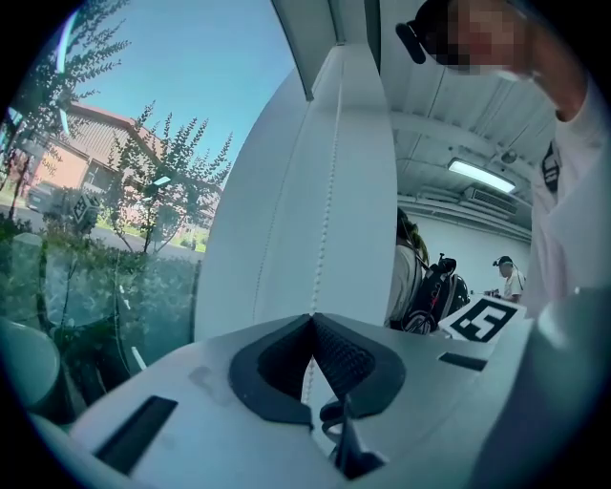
| farthest of pixel (332, 319) and pixel (440, 244) | pixel (440, 244) |
| direct distance pixel (373, 340)–pixel (346, 349) | 1.6 centimetres |
| 3D distance between pixel (440, 244) and pixel (412, 201) | 100.6 centimetres |
| measured distance pixel (332, 319) to pixel (339, 324) | 0.8 centimetres |
| far object pixel (412, 201) vs pixel (285, 325) | pixel (412, 201) |
